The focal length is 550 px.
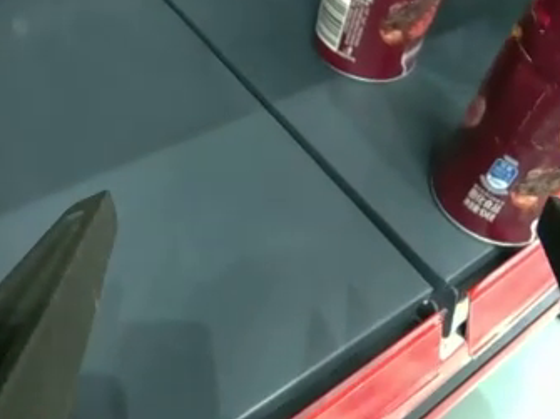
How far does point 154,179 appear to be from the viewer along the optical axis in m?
0.270

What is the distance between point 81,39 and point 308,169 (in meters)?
0.155

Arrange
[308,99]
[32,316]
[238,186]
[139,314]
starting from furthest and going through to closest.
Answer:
[308,99], [238,186], [139,314], [32,316]

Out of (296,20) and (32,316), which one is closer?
(32,316)

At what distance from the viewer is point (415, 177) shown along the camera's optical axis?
0.295 metres

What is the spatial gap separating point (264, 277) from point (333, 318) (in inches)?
1.37

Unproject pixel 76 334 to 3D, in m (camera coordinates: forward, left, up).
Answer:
(0.101, 0.037, -0.023)

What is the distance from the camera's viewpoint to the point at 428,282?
25.4cm

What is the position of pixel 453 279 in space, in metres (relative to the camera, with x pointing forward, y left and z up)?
(0.256, -0.082, -0.033)

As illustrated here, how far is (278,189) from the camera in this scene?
277 mm

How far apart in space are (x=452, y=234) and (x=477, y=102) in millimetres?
64

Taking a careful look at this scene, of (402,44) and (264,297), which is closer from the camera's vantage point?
(264,297)

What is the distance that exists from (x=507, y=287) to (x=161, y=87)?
0.697ft

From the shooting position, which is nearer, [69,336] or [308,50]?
[69,336]

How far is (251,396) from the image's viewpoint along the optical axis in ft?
0.682

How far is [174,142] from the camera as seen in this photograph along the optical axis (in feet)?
0.941

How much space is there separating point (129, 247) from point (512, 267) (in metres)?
0.180

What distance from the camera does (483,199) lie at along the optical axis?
0.862ft

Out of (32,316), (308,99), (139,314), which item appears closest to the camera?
(32,316)

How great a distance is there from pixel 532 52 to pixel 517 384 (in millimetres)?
1191

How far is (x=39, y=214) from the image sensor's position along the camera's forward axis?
0.248 metres

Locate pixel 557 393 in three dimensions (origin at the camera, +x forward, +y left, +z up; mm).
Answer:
(1221, -631, -419)

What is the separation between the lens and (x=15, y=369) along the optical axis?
0.077 m
